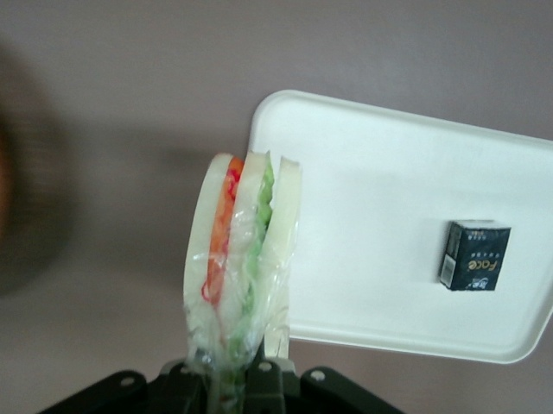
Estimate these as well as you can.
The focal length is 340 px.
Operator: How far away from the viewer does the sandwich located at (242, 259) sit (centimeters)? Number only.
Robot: 13.8
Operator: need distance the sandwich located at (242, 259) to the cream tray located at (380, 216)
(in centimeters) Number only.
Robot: 24.9
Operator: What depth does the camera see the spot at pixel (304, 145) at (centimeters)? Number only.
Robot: 33.0
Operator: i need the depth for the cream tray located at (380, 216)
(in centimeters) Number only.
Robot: 35.5
